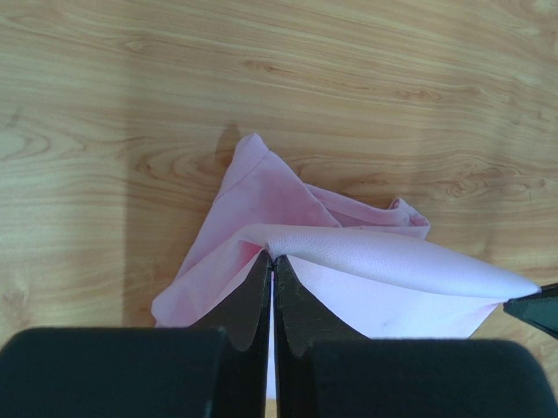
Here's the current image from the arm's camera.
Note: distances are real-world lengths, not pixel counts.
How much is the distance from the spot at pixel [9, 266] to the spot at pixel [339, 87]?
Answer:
Estimated: 0.250 meters.
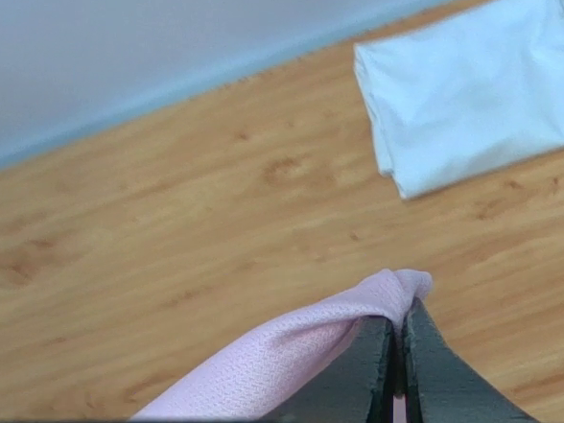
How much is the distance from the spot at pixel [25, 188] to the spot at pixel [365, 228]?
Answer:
Estimated: 0.435 meters.
